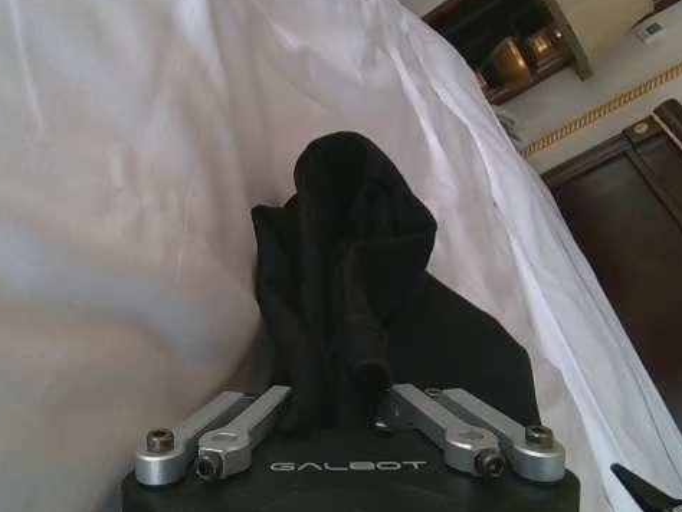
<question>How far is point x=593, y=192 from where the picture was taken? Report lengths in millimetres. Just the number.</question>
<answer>2076</answer>
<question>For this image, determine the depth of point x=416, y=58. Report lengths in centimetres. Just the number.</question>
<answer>112.3</answer>
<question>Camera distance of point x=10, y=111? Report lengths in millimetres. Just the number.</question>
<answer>115</answer>
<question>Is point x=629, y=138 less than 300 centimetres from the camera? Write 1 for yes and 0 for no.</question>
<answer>1</answer>
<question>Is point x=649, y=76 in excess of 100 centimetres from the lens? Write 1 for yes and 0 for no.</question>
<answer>1</answer>
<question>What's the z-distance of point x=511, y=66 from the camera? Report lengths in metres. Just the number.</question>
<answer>2.374</answer>
